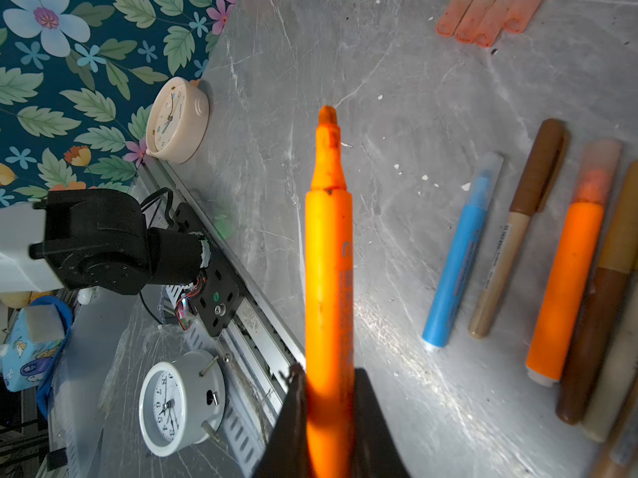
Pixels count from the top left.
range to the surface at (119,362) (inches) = 17.5
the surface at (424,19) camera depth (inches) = 9.2
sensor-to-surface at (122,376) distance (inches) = 17.0
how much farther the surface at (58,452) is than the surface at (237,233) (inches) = 6.5
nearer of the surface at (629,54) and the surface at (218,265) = surface at (629,54)
